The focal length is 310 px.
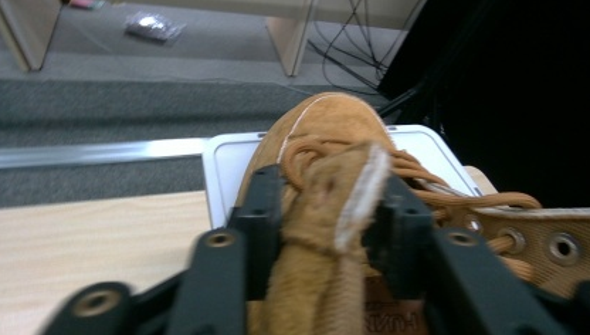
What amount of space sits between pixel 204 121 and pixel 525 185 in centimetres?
130.0

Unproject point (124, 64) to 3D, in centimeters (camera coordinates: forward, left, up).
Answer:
(146.3, 81.6, 49.1)

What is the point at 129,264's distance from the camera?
337mm

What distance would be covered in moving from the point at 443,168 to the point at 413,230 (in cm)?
24.4

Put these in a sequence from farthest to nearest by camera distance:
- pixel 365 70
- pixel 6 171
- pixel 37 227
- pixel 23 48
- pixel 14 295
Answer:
pixel 365 70 > pixel 23 48 > pixel 6 171 > pixel 37 227 > pixel 14 295

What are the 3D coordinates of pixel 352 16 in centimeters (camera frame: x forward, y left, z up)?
(142.3, -26.7, 70.2)

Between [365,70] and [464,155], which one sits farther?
[365,70]

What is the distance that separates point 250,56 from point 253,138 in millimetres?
1612

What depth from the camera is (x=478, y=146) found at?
1.32 meters

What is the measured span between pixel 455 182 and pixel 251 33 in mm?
1858

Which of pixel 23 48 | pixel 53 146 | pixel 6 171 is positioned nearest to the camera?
pixel 6 171

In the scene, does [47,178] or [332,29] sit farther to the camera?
[332,29]

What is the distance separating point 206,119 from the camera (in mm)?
1364

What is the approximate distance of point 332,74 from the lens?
1804mm

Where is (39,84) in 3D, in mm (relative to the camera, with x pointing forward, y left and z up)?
(1272, 1063, 345)

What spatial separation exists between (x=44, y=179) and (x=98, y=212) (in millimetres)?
899

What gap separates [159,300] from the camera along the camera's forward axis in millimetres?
68

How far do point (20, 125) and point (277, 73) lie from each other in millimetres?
1137

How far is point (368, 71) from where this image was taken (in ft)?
6.31

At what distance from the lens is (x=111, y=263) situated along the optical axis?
33.4cm

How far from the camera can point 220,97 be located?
1.47 metres

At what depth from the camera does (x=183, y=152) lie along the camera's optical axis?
4.019 feet

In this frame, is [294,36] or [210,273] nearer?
[210,273]
